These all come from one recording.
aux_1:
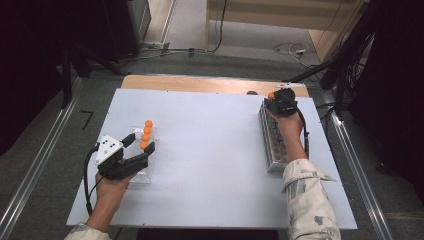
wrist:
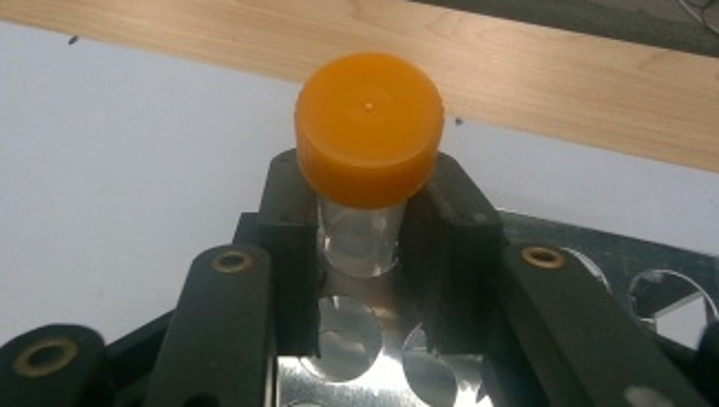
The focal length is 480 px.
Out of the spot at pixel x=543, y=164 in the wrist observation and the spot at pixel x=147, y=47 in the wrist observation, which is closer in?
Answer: The spot at pixel x=543, y=164 in the wrist observation is nearer the lens.
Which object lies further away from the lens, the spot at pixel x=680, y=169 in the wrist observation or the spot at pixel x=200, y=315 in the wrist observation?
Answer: That's the spot at pixel x=680, y=169 in the wrist observation.
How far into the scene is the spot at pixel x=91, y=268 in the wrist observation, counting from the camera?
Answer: 18.0 centimeters from the camera.
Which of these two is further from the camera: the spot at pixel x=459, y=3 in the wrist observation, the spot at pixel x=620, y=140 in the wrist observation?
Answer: The spot at pixel x=459, y=3 in the wrist observation is deeper.
